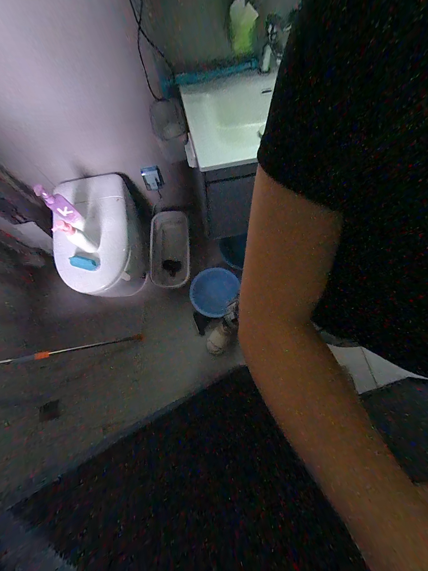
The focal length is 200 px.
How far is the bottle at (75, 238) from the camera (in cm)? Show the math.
Edges: (53, 223), (97, 251)
Real span: about 23.5 cm
Span in the image = sqrt((97 - 53)^2 + (251 - 223)^2) = 52 px
Depth = focal length * real span / span in the image = 200 * 23.5 / 52 = 90.4 cm
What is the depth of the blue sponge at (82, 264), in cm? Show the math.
Edges: (69, 259), (98, 266)
Real span: about 14.4 cm
Span in the image = sqrt((98 - 69)^2 + (266 - 259)^2) = 30 px
Depth = focal length * real span / span in the image = 200 * 14.4 / 30 = 96.0 cm
